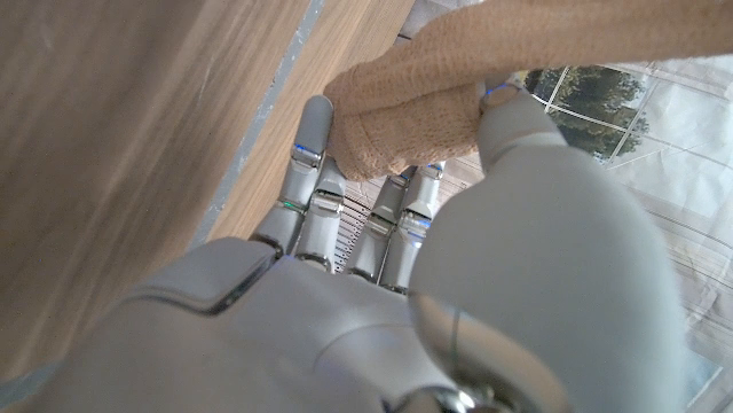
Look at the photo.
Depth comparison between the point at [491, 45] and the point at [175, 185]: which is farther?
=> Between the point at [491, 45] and the point at [175, 185], the one lying at greater depth is the point at [175, 185].
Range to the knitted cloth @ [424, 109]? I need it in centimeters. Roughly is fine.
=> The knitted cloth @ [424, 109] has a depth from the camera of 10 cm.
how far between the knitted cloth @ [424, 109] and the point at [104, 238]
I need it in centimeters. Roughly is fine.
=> A straight line from the knitted cloth @ [424, 109] to the point at [104, 238] would be 20 cm long.
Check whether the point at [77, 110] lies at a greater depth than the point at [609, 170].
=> No.
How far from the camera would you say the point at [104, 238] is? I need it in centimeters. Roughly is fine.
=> The z-distance from the camera to the point at [104, 238] is 15 cm.
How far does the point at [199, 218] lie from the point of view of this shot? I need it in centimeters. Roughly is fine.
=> Looking through the camera, the point at [199, 218] is about 22 cm away.
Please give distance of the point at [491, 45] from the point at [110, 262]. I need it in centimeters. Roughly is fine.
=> The actual distance between the point at [491, 45] and the point at [110, 262] is close to 24 cm.
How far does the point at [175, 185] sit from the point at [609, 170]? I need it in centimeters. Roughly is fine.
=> Measured in 3D, the distance from the point at [609, 170] to the point at [175, 185] is 62 cm.
